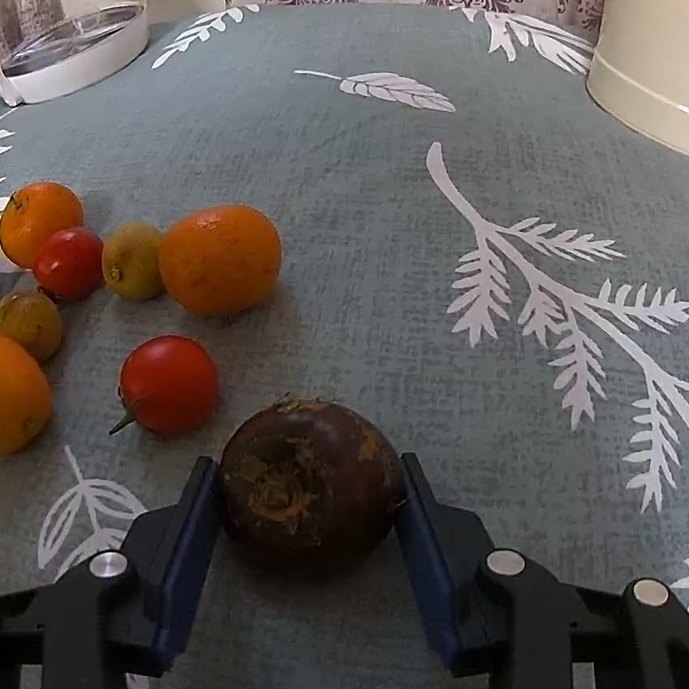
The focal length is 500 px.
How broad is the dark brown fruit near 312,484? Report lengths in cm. About 3.9cm, judging by the image.
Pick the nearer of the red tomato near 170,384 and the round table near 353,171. The red tomato is closer.
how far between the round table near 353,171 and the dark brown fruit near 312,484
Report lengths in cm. Just about 15.1cm.
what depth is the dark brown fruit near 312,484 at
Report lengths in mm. Looks like 100mm.
